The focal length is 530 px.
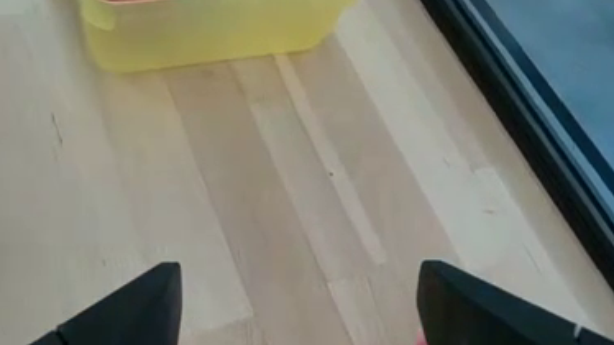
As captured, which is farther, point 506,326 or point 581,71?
point 581,71

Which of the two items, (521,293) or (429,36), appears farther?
(429,36)

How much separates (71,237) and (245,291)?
98mm

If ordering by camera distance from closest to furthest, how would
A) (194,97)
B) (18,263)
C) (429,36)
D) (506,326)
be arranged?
(506,326) < (18,263) < (194,97) < (429,36)

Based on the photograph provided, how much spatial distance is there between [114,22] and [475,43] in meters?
0.282

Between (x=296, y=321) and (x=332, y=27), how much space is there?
0.210 meters

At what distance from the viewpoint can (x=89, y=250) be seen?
27.4 cm

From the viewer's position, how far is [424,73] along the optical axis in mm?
429

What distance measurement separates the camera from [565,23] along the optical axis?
212.8 centimetres

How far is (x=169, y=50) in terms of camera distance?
0.336 meters

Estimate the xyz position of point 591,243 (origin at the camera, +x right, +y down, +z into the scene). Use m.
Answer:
(0.194, 0.049, 0.382)

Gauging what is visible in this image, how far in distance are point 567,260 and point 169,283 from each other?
0.348 metres

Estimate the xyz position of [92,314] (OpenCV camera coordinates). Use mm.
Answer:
(-32, 21, 76)

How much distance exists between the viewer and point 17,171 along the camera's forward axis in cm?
28.3

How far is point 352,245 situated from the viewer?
1.076ft

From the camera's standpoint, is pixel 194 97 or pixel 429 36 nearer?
pixel 194 97

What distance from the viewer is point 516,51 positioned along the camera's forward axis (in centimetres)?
194.6

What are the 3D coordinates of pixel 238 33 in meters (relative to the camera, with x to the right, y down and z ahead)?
(-0.045, -0.090, 0.348)

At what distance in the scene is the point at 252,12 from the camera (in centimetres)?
33.5

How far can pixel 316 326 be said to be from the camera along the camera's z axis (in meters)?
0.294

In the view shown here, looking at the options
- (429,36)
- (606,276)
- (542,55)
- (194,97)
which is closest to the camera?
(194,97)

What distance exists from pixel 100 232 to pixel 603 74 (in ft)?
7.006

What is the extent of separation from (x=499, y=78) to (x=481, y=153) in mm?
67
